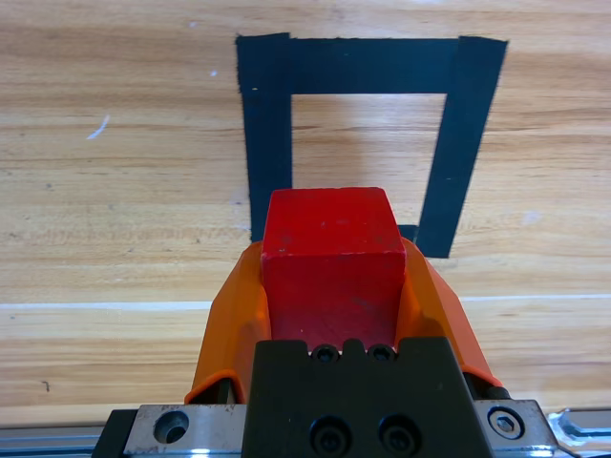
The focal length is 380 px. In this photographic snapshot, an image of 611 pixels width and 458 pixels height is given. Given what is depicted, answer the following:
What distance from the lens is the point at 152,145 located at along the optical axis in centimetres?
15.7

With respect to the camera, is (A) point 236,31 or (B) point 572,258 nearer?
(A) point 236,31

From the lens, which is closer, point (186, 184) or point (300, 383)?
point (300, 383)

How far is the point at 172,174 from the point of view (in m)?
0.164

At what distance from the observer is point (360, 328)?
11.8 cm

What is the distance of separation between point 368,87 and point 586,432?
295 millimetres

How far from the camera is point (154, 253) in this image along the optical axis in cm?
18.7

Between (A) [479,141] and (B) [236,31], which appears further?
(A) [479,141]

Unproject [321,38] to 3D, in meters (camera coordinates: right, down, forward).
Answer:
(0.006, -0.072, 0.138)

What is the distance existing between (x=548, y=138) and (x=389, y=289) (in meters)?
0.113

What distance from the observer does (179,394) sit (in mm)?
248

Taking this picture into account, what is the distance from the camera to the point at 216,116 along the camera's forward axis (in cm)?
15.2

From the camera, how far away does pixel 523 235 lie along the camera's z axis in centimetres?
18.9

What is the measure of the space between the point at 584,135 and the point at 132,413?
19.6cm

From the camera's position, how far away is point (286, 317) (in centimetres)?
11.5

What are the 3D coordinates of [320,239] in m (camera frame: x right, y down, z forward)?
(0.005, 0.002, 0.108)

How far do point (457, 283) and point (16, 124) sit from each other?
22.0 centimetres
